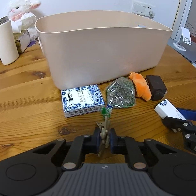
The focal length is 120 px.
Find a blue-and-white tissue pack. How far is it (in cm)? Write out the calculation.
Position in the image: (82, 100)
Opposite edges: (62, 104), (102, 96)
Apparent span = √((102 − 62)² + (104 − 96)²) = 41 px
Physical span ≈ 6.3 cm
Distance from the camera = focal length × physical span / apparent span = 120 × 6.3 / 41 = 18.4 cm
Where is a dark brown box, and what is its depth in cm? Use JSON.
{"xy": [156, 89], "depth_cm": 20.1}
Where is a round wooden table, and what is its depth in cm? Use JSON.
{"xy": [16, 93], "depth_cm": 20.4}
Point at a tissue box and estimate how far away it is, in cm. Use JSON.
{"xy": [23, 39], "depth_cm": 30.6}
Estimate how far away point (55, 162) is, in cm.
6.8
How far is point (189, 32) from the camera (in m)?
0.608
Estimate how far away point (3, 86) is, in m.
0.213
